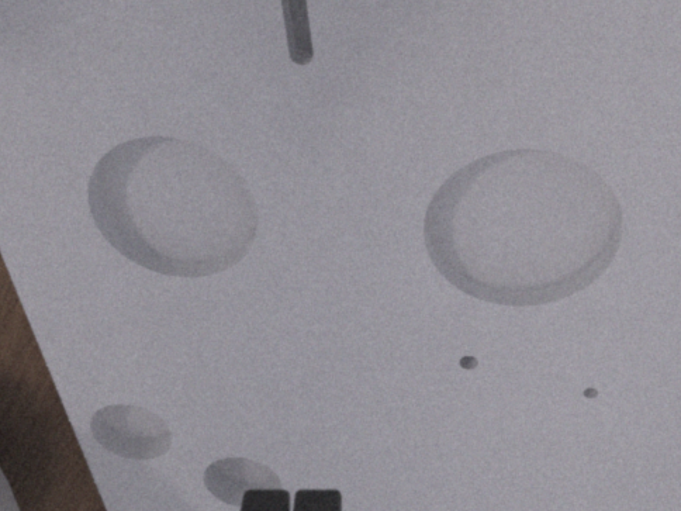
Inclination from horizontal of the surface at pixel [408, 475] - 0 deg
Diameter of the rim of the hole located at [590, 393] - 4 mm
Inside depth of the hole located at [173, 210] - 7 mm
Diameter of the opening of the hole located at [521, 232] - 47 mm
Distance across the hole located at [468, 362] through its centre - 5 mm
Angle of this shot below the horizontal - 50 deg
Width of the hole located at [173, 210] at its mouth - 42 mm
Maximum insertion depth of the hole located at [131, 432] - 8 mm
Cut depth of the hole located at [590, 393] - 3 mm
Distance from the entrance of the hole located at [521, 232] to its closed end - 6 mm
